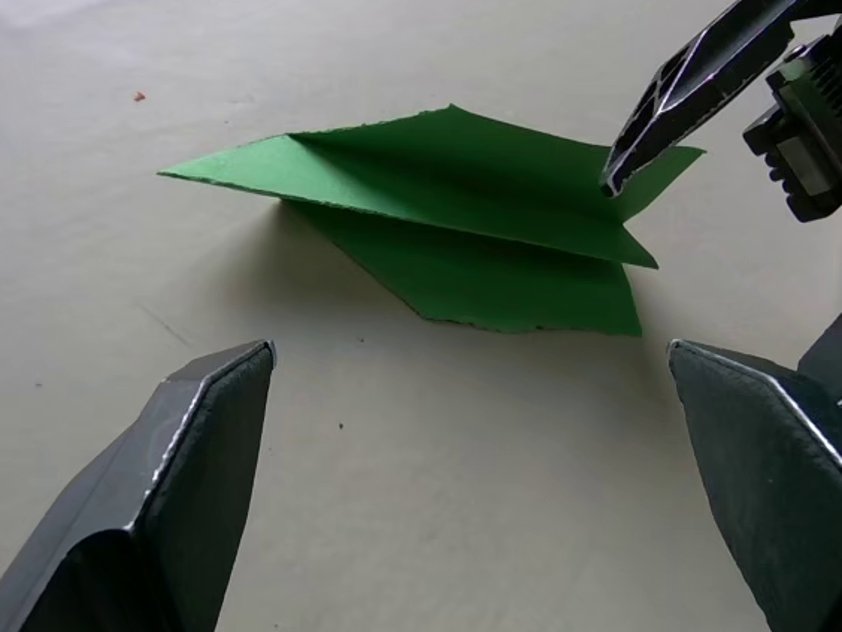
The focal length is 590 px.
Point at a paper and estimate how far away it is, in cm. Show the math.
Pixel: (481, 218)
Edge pixels: (176, 165), (644, 248)
Size in the image = √((644 - 176)² + (248 - 165)²) = 475 px
Real size ≈ 15.4 cm
Distance from the camera = focal length · real size / size in the image = 590 · 15.4 / 475 = 19.1 cm
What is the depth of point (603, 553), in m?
0.150
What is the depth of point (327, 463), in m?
0.145
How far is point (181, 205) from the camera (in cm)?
17.2
